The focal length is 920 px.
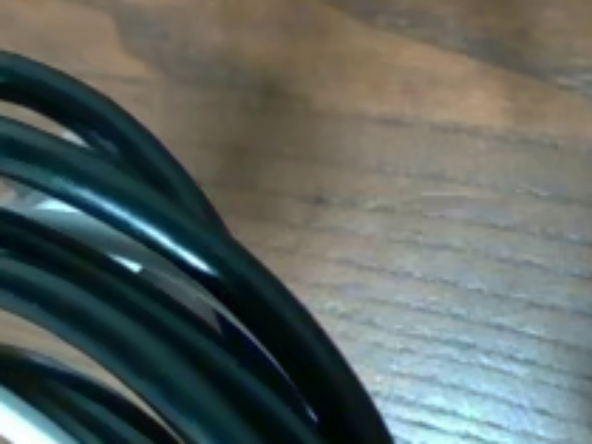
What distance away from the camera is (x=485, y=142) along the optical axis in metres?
0.150

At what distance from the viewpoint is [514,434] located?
14.7 centimetres

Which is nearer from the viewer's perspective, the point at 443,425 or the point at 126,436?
the point at 126,436

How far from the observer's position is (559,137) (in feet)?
0.474

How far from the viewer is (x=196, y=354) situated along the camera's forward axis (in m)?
0.078

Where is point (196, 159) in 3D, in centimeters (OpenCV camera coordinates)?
(-1.8, -1.1, 17.6)

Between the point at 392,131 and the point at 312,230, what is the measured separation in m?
0.023

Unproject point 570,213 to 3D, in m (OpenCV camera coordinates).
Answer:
(0.044, -0.001, 0.144)

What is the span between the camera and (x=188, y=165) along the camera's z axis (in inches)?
6.96

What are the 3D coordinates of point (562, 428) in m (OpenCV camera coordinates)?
(0.043, 0.033, 0.144)

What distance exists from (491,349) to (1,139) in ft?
0.297

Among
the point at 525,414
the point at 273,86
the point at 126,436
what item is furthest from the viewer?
the point at 273,86

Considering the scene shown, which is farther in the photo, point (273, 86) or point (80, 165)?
point (273, 86)

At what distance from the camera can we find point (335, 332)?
0.162m

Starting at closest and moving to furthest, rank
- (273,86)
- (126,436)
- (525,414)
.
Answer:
(126,436), (525,414), (273,86)

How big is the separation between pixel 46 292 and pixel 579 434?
94 mm

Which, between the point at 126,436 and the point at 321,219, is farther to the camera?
the point at 321,219

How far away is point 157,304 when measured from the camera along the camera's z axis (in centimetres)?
8.1

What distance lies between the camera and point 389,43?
0.158 meters

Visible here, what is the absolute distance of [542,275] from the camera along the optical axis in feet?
0.478

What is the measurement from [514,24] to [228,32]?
0.053 metres

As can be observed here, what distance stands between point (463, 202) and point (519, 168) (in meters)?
0.011

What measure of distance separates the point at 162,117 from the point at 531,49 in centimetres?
7.1
